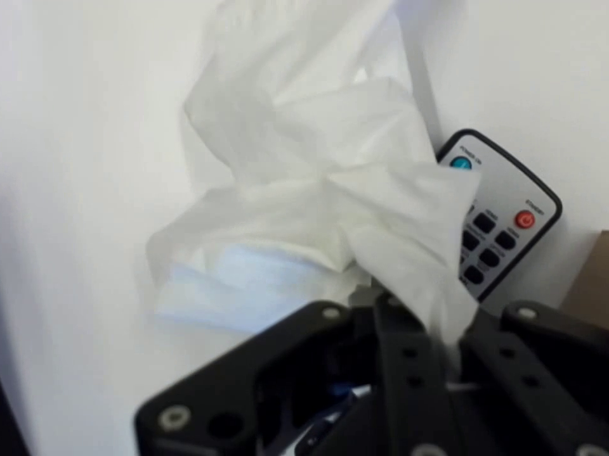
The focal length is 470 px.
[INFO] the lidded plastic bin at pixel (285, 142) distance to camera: no lidded plastic bin visible
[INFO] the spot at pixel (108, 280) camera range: 218 mm
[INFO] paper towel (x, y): (307, 145)
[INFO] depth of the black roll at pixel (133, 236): no black roll in this image
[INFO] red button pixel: (524, 220)
